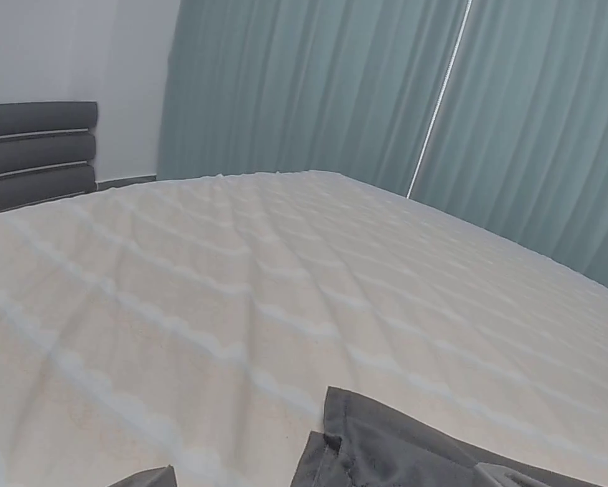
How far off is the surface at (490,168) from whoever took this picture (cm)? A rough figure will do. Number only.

141

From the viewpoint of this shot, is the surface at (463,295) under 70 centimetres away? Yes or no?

yes

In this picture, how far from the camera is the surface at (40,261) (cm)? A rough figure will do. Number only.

26

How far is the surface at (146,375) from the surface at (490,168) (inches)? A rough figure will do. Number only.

64

